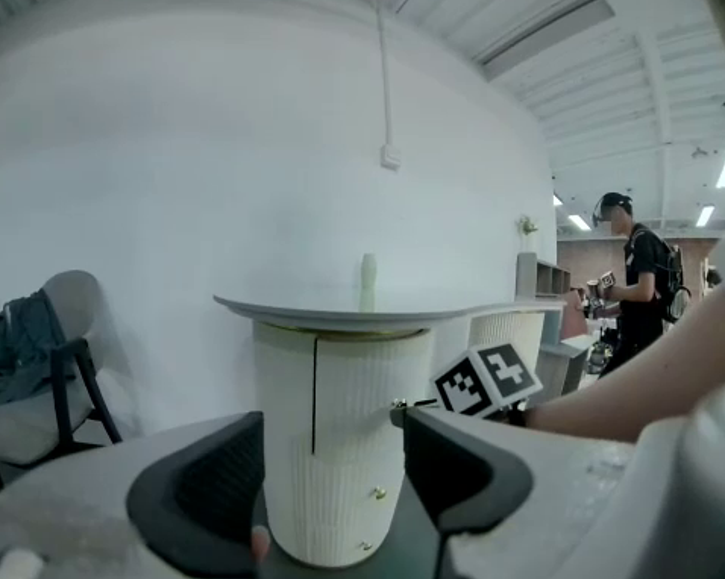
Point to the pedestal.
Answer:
[335,431]

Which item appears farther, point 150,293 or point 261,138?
point 261,138

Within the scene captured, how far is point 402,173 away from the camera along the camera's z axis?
0.89 meters

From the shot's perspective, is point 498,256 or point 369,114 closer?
point 369,114

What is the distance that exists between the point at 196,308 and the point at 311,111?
80.0 cm

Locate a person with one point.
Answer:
[633,279]

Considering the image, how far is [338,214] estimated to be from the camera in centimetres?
78.8

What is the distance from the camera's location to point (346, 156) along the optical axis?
0.78 m

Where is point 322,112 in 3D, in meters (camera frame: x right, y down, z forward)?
(-0.127, -0.654, 0.715)

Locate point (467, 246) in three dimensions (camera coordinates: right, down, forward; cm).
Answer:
(53.1, -21.6, 111.6)

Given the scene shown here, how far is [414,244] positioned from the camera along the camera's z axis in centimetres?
95.4

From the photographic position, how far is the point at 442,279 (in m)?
1.05

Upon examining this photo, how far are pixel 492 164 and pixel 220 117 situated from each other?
135.7cm

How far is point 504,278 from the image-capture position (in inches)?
51.51

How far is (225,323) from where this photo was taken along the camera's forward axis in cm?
64.8

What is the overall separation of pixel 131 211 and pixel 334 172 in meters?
0.69

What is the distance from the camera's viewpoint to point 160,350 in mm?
552

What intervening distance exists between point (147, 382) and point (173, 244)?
1.592ft

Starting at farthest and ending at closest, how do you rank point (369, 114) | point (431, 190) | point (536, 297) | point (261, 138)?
point (536, 297) → point (431, 190) → point (369, 114) → point (261, 138)
